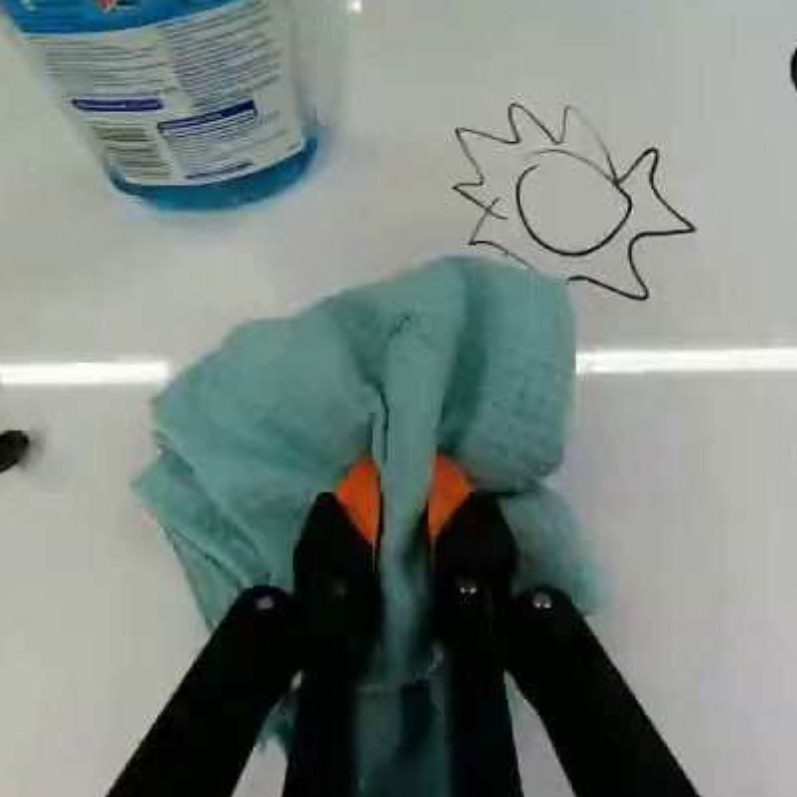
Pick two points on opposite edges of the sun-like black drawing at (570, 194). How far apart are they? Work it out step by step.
True size ≈ 12.1 cm
Edges: (464, 152), (670, 234)
Size in the image = √((670 − 464)² + (234 − 152)²) = 222 px
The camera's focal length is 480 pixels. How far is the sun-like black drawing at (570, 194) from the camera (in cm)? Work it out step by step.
Distance = focal length × true size / size in the image = 480 × 12.1 / 222 = 26.2 cm
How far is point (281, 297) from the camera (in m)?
0.242
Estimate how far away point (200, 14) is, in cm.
17.1
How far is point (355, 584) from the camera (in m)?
0.117
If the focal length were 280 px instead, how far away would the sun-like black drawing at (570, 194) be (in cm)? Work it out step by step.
Distance = focal length × true size / size in the image = 280 × 12.1 / 222 = 15.3 cm
